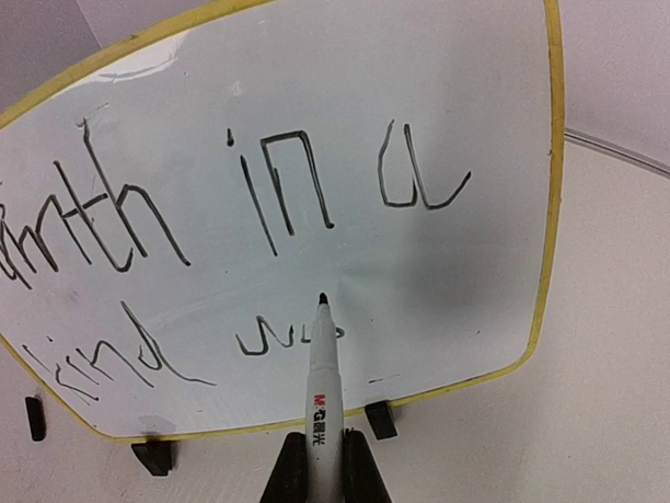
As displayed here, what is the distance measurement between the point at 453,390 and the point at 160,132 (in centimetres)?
22.2

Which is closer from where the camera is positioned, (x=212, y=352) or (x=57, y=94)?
(x=57, y=94)

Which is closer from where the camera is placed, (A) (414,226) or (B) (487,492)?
(A) (414,226)

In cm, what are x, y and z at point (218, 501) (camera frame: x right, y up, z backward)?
(-7.7, -16.6, -20.5)

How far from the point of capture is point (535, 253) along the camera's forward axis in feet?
0.52

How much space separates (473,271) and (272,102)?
0.11m

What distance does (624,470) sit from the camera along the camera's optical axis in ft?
0.57

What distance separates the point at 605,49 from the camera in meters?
0.27

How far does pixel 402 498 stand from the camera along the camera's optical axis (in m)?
0.20

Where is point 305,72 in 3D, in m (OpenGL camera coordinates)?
(-0.009, 0.055, -0.107)

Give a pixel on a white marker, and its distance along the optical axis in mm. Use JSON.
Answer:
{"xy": [322, 387], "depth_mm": 99}

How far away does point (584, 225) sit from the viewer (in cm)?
28.0

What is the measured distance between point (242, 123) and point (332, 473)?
10.4 centimetres

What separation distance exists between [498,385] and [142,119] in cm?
24.8

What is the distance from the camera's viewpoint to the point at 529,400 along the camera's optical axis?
0.710ft

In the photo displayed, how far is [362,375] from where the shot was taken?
0.631 feet

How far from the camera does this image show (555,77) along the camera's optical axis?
0.11 metres

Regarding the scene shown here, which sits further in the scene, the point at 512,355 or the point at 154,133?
the point at 512,355
